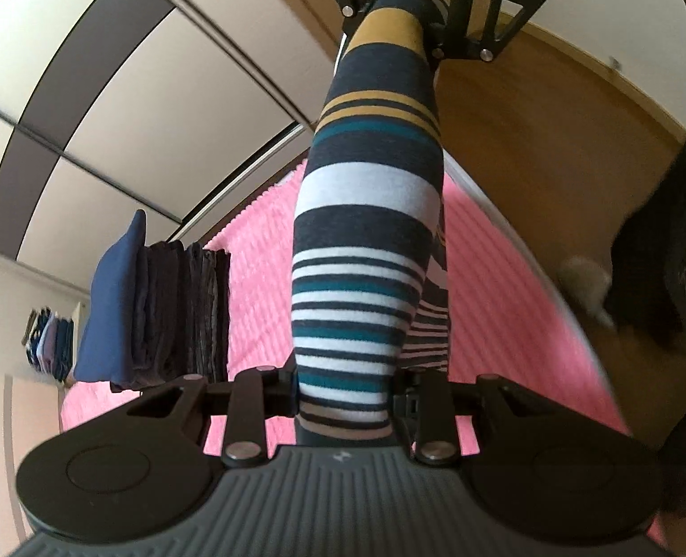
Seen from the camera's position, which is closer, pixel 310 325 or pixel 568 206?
pixel 310 325

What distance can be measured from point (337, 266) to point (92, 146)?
1.55 meters

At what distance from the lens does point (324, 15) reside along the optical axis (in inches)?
37.70

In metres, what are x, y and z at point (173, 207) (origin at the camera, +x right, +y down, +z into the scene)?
(-0.872, -0.368, 1.533)

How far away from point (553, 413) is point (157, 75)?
1.44 m

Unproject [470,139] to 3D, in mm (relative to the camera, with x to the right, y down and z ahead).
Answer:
(548, -601, 1274)

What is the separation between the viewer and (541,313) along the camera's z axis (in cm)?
36.4

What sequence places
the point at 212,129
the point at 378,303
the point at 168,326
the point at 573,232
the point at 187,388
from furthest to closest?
the point at 212,129 → the point at 573,232 → the point at 168,326 → the point at 378,303 → the point at 187,388

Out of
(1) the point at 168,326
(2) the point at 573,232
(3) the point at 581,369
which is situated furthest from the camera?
(2) the point at 573,232

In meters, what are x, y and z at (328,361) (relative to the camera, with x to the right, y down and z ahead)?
(-0.005, 0.026, 0.102)

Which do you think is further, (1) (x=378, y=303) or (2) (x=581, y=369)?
(2) (x=581, y=369)

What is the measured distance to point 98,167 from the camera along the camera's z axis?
114.8 centimetres

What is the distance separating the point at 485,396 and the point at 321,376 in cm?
5.0

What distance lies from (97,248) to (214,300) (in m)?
1.35

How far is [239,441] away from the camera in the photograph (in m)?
0.06

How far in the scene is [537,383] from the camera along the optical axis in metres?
0.33

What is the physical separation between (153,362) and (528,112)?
5.213 feet

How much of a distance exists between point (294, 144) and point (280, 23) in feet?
1.98

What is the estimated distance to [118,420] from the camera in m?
0.06

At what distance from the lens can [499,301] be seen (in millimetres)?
394

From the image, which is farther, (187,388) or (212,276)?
(212,276)

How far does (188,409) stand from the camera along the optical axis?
7.5 centimetres

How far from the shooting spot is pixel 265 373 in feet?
0.33
